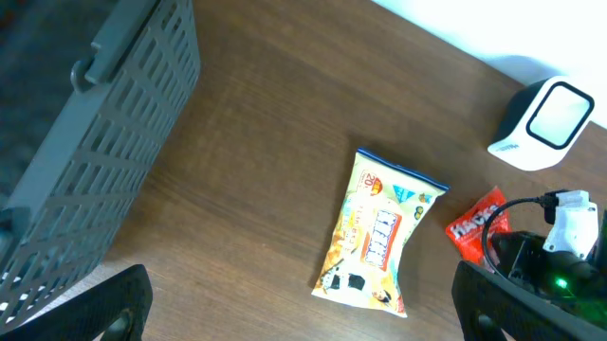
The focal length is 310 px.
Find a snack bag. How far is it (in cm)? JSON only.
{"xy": [393, 194], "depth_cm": 43.3}
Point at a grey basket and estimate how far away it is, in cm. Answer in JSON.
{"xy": [72, 192], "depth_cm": 23.5}
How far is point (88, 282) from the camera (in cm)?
41.2
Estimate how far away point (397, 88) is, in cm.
49.7
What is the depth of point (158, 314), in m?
0.42
